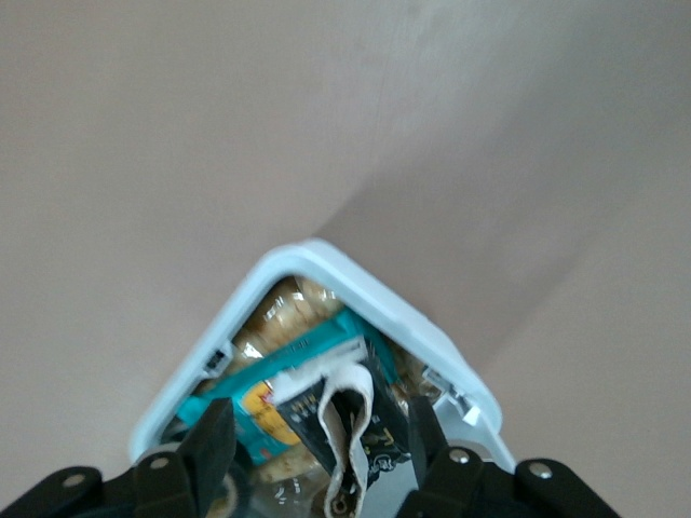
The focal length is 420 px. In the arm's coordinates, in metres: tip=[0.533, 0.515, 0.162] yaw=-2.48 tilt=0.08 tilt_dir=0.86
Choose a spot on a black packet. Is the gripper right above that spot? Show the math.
Black packet: pixel (303, 413)
Where the gripper would land: (329, 379)
Offset right in the picture ~ -0.011 m
Offset up in the picture ~ -0.016 m
Picture right, in the arm's axes = (cos(yaw), sin(yaw)) = (cos(-2.48), sin(-2.48)) = (-0.789, -0.614)
Picture up, in the arm's axes = (-sin(yaw), cos(yaw)) = (0.614, -0.789)
Move = offset right * picture right + offset up * picture up = -0.011 * (-0.789, -0.614) + (-0.016) * (0.614, -0.789) = (-0.001, 0.019) m
New position = tip + move = (0.533, 0.515) + (-0.001, 0.019) = (0.532, 0.534) m
Length of the move = sqrt((-0.001)**2 + 0.019**2) = 0.019 m
Lined up (within 0.02 m)? 0.019 < 0.02, so yes
